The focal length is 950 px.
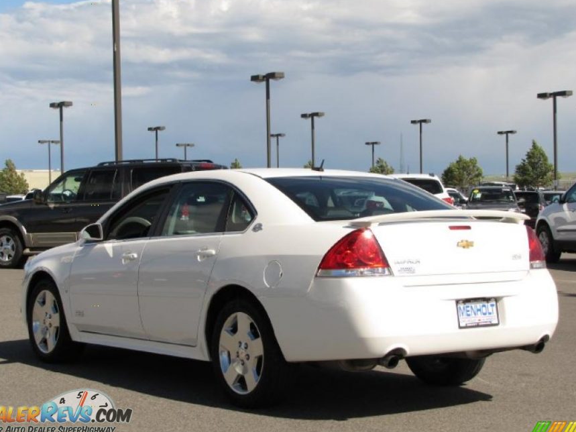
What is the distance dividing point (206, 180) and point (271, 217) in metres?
0.98

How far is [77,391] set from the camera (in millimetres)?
7136

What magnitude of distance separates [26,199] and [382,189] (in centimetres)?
1529

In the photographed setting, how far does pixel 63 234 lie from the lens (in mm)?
19303

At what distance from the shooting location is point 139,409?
6.52 meters

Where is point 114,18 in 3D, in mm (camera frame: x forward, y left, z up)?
(23935, 4355, 4971)

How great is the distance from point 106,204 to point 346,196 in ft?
41.6

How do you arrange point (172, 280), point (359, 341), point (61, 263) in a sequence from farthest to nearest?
point (61, 263), point (172, 280), point (359, 341)

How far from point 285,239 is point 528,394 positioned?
86.5 inches

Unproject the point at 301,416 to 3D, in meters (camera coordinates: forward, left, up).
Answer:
(6.20, -0.09, -1.31)

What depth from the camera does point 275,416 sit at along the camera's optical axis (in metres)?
6.21

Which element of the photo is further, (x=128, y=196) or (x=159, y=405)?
(x=128, y=196)

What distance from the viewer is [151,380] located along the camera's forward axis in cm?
761

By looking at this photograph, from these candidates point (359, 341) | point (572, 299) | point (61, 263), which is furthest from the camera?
point (572, 299)

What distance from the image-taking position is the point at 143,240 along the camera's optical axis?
7.49m

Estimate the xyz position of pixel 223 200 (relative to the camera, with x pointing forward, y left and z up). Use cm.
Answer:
(698, 47, 11)

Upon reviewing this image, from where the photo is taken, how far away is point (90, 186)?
62.6ft

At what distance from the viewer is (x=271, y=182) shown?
685 centimetres

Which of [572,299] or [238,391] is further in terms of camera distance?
[572,299]

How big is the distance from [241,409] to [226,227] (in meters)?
1.29

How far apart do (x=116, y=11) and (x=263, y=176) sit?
59.3 feet

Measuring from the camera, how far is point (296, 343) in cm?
599
